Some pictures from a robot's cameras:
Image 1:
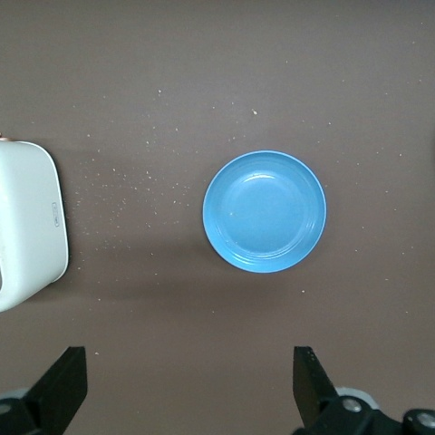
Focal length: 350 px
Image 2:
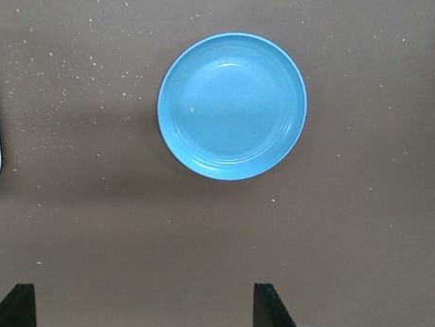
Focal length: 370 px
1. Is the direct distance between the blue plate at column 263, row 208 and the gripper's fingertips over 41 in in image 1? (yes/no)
no
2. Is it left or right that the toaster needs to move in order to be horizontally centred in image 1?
right
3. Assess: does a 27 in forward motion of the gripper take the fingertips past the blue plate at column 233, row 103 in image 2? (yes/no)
yes
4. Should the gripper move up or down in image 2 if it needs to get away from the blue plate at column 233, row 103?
down
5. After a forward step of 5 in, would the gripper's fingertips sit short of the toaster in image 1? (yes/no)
yes
